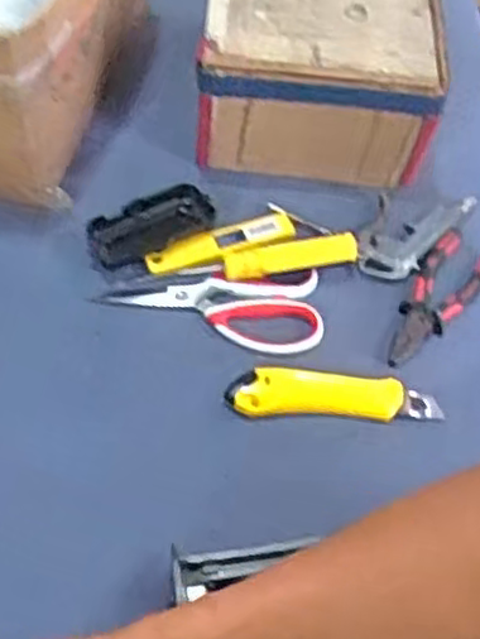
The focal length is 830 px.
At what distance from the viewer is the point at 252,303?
2.290 feet

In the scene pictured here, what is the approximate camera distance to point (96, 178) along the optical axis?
77.1cm

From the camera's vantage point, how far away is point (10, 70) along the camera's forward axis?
591 millimetres

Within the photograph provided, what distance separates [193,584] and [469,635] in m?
0.219

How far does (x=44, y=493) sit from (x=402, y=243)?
369 mm

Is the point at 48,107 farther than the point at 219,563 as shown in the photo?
Yes

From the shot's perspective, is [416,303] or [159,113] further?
[159,113]

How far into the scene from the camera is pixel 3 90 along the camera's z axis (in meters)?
0.609

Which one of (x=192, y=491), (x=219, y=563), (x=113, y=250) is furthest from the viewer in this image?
(x=113, y=250)

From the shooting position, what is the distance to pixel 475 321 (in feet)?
2.344

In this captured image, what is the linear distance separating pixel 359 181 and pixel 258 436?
27.6 centimetres

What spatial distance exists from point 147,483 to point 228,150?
310 millimetres

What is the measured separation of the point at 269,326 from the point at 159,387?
0.105m

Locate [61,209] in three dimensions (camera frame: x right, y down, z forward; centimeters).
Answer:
(-15.8, -9.8, 72.6)

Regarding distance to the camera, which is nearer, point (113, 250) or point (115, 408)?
point (115, 408)

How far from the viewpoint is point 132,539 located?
63.2 centimetres

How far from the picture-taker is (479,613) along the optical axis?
0.385 meters

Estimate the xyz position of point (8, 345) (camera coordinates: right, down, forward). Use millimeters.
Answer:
(-182, 20, 655)

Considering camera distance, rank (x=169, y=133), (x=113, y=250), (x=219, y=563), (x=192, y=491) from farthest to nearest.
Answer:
(x=169, y=133) > (x=113, y=250) > (x=192, y=491) > (x=219, y=563)

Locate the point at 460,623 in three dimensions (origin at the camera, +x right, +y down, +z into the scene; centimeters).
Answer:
(9.8, 13.4, 38.6)

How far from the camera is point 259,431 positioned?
0.650 meters

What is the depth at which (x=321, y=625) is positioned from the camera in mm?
385

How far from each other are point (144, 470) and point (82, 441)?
0.170 ft
